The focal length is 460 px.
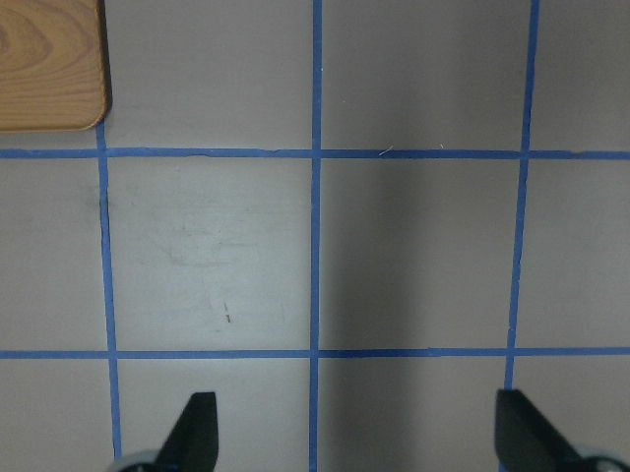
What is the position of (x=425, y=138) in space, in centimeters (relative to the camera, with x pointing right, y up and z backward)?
(12.2, 11.1, -52.2)

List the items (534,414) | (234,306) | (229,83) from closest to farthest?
(534,414), (229,83), (234,306)

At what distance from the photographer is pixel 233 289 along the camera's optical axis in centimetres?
53.8

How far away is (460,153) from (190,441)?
0.476 metres

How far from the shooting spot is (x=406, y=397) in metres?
0.563

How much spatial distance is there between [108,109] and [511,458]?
0.515m

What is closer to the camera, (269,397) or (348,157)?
(348,157)

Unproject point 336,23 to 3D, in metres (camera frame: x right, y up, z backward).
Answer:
(0.018, 0.234, -0.501)

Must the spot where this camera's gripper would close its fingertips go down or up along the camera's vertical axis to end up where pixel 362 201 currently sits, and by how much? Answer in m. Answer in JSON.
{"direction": "up", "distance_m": 0.098}

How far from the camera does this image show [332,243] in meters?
0.535

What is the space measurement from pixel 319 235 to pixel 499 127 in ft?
0.793

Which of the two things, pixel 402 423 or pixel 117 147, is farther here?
pixel 402 423

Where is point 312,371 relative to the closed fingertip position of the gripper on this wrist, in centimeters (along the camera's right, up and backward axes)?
(-2.0, -10.8, -39.5)

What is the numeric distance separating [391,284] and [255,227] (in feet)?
0.573

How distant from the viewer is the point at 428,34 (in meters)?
0.506

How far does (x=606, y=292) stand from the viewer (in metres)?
0.553

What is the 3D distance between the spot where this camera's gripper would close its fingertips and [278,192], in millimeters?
384

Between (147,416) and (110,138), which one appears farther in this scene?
(147,416)

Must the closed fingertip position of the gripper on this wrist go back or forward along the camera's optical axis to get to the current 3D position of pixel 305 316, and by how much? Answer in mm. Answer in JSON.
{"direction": "forward", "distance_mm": 385}

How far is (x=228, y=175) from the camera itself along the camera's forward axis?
1.706 ft

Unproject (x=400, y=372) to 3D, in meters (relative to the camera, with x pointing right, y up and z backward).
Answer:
(0.099, -0.168, -0.559)

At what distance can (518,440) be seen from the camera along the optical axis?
0.422 ft

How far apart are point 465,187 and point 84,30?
0.457 meters

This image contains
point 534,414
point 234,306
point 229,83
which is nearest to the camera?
point 534,414

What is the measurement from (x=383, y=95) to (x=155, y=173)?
27.3cm

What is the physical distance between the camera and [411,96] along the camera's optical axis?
0.515 m

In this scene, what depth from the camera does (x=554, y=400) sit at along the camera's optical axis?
0.570 meters
